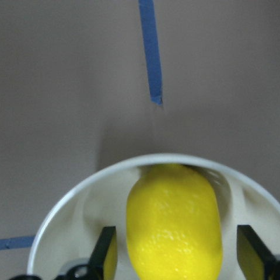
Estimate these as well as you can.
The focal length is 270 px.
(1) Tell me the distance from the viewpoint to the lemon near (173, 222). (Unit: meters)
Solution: Around 0.151 meters.
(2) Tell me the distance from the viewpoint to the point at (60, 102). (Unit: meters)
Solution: Around 0.201 meters.
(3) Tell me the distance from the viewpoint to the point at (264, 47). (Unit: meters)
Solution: Around 0.181 meters.
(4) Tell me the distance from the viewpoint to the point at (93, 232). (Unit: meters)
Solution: Around 0.206 meters.
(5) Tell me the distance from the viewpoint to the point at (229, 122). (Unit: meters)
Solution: Around 0.194 meters.
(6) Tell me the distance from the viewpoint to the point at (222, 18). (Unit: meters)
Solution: Around 0.179 meters.
